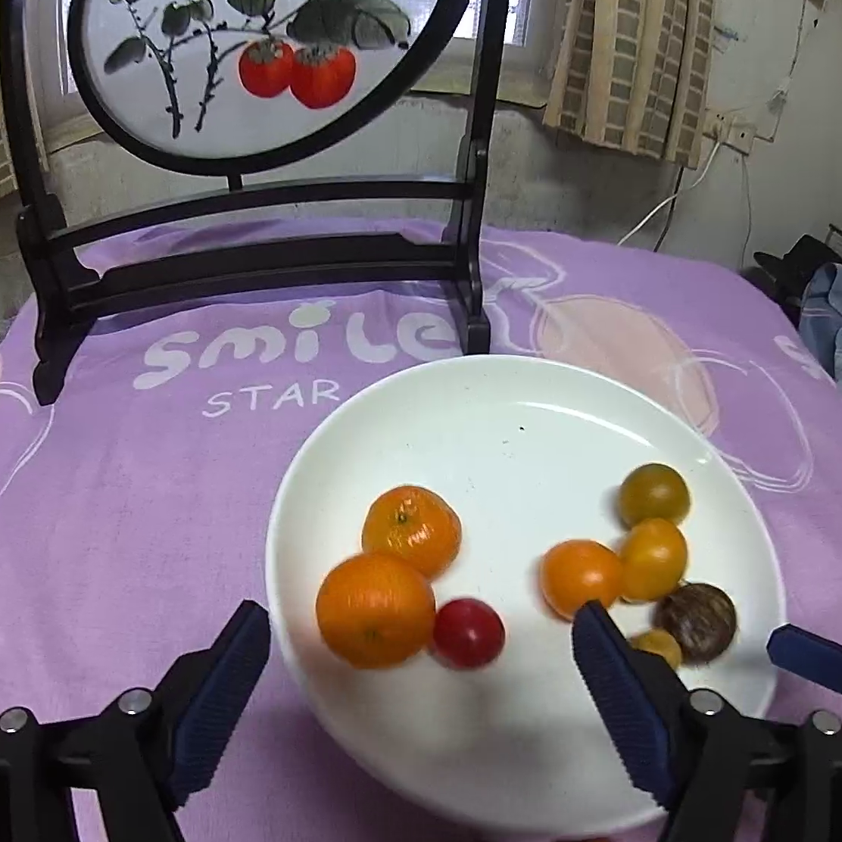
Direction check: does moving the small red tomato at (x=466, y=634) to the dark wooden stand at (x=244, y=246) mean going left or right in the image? left
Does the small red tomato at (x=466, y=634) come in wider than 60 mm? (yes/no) no
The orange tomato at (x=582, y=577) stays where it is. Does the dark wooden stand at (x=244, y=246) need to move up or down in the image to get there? down
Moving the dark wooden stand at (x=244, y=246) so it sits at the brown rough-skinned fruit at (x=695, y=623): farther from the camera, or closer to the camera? closer
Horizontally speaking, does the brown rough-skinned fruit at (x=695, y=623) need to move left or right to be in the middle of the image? left
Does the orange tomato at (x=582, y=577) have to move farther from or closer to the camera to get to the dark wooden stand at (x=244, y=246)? farther
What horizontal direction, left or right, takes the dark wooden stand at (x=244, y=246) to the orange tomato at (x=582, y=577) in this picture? right
